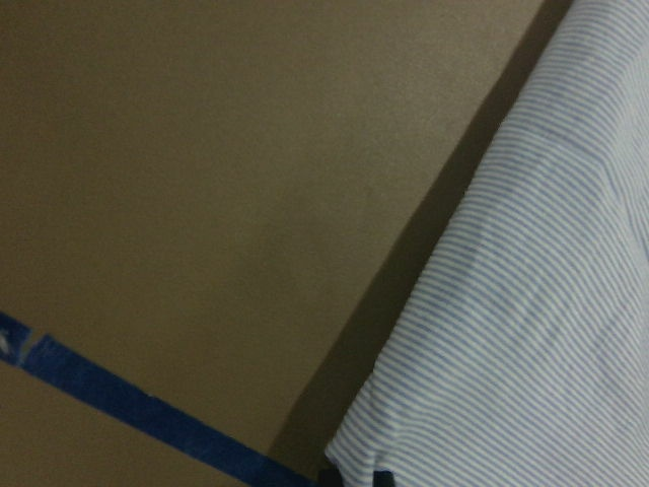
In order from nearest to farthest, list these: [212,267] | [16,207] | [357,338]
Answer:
[16,207]
[212,267]
[357,338]

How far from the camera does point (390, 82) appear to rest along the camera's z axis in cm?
15.0

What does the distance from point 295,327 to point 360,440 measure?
0.040m

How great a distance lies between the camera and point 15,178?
4.41 inches

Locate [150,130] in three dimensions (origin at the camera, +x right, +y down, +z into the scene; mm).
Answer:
(-45, -30, 123)

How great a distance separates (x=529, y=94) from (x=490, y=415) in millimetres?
112

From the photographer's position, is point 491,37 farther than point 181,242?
Yes

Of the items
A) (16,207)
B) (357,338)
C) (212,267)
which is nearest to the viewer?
(16,207)

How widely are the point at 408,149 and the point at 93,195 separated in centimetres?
9.5

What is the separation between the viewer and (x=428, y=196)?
6.36 inches

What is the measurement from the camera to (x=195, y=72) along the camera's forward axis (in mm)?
126

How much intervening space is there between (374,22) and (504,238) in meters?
0.080

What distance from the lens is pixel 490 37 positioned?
164 millimetres

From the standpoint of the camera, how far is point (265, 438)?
0.148 metres

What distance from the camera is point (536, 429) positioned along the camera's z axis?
0.172 m

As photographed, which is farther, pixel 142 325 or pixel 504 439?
pixel 504 439

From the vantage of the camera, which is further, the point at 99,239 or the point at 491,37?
the point at 491,37

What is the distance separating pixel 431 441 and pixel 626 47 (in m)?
0.155

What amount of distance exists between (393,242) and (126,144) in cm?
8.7

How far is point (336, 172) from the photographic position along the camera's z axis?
0.480ft

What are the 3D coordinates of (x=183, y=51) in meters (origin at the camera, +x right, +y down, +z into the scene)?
(-0.037, -0.051, 0.124)

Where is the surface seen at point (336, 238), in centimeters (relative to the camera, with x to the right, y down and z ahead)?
(0.4, -0.2, 14.9)

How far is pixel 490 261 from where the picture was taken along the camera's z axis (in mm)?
154
